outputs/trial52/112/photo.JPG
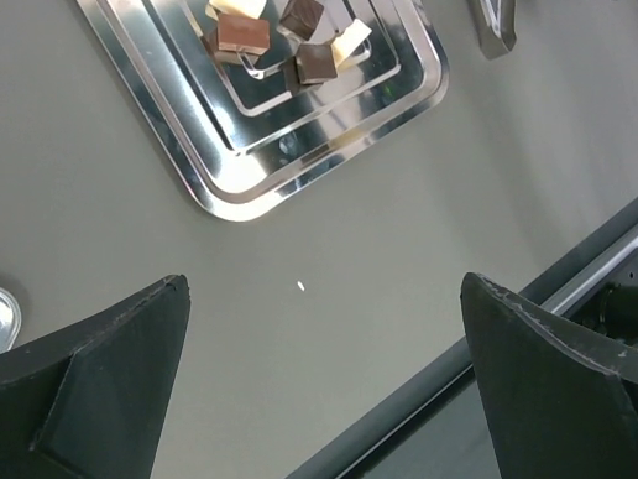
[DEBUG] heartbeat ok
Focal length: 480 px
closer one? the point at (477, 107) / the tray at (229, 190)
the tray at (229, 190)
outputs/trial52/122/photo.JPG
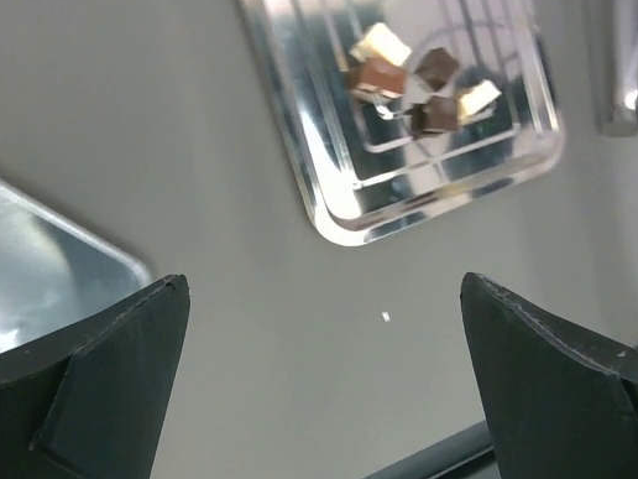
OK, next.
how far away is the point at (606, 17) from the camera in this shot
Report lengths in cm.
46.3 cm
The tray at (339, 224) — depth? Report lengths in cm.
36.6 cm
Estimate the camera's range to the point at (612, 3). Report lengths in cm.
46.5 cm
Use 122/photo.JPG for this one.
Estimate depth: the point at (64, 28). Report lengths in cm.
30.1 cm
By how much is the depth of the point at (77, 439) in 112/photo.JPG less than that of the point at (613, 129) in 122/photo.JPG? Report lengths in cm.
38.4 cm
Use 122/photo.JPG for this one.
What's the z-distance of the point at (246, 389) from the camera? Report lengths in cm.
35.1 cm
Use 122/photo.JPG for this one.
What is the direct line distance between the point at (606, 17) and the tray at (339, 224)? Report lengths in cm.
35.2 cm
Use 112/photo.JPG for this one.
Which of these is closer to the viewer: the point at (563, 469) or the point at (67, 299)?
the point at (563, 469)
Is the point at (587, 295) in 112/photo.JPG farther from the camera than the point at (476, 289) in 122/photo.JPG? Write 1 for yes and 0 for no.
1
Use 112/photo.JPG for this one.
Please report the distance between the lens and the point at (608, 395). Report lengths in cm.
7.2 cm
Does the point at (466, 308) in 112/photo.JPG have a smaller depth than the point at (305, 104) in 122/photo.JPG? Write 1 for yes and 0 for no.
1
